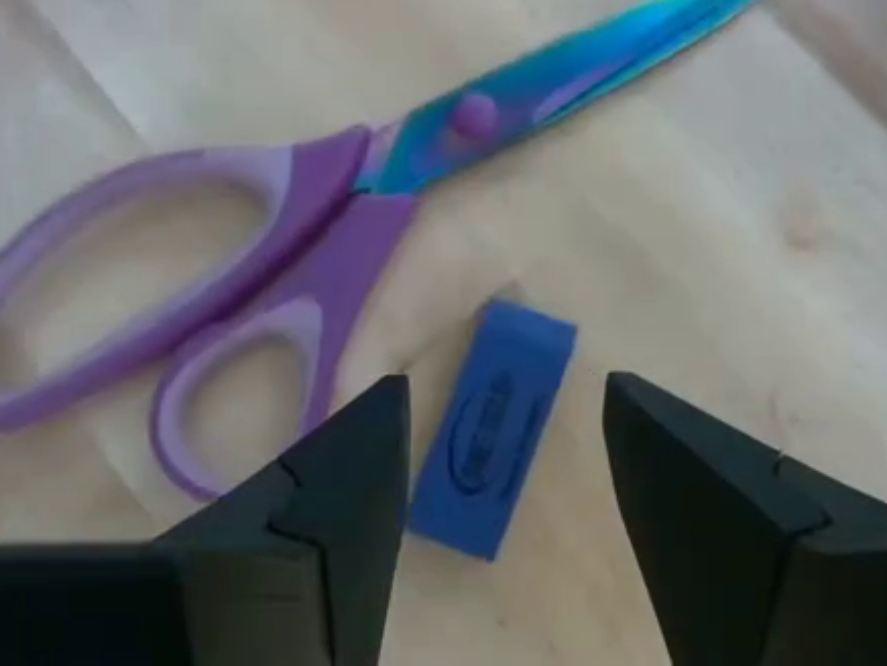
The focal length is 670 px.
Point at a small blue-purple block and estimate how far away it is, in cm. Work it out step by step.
Pixel: (493, 440)
Endpoints: (446, 544), (534, 311)
Apparent size = √((534 - 446)² + (544 - 311)²) = 249 px
Actual size ≈ 5.0 cm
Distance = focal length · actual size / apparent size = 670 · 5.0 / 249 = 13.5 cm
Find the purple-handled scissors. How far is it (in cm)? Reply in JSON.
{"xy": [279, 259], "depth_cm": 13.7}
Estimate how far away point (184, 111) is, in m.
0.15
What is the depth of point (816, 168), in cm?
14.9
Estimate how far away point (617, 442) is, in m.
0.10
